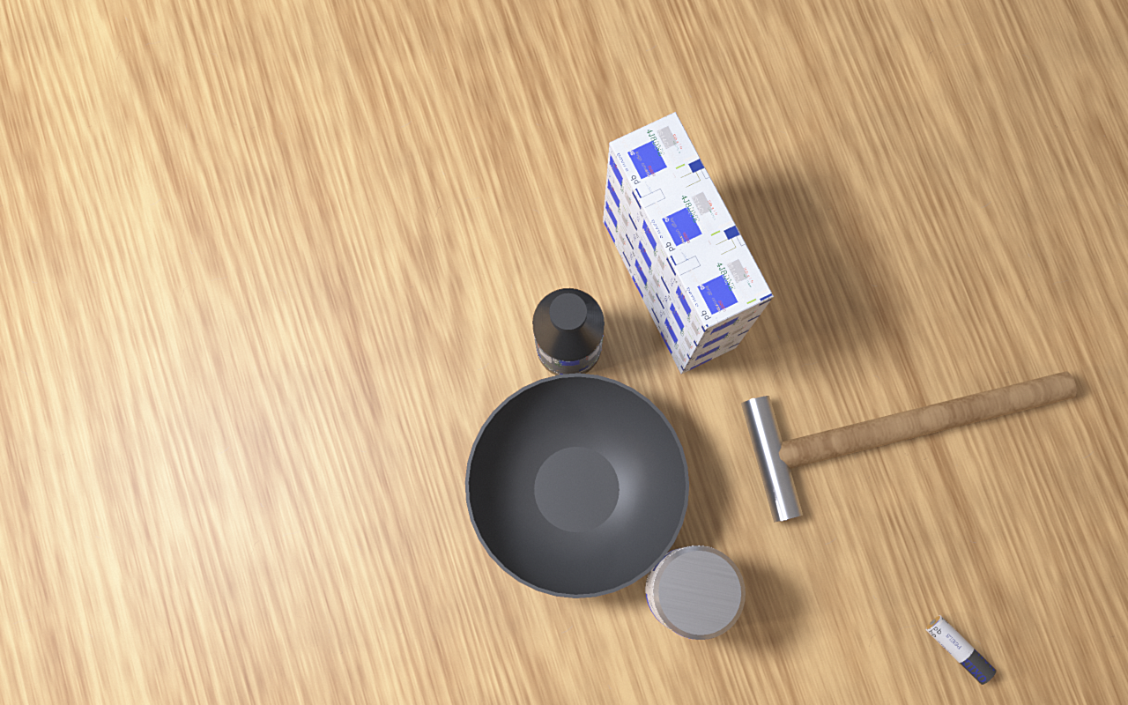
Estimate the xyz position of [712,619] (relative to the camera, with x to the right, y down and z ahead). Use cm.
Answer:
(11.8, 21.2, 94.0)

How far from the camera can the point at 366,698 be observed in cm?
103.7

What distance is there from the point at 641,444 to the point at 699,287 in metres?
0.21

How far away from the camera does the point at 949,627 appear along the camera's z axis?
102.8cm

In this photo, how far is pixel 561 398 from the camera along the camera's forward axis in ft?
3.44

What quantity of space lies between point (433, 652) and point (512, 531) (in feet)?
0.42

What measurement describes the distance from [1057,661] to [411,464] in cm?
59.7

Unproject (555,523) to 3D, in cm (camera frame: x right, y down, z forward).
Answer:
(-0.7, 15.4, 105.9)

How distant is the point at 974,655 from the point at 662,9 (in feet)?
2.18

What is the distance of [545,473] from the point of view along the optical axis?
1.07 metres

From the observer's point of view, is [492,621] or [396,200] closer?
[492,621]

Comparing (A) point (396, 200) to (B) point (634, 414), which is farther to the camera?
(A) point (396, 200)

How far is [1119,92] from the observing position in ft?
3.72

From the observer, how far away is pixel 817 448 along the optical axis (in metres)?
1.05

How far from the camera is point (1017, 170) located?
1120mm

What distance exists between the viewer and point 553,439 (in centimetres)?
107.0

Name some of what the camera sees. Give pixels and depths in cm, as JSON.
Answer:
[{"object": "bowl", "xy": [576, 486], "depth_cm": 106.5}, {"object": "can", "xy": [696, 592], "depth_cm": 94.3}]
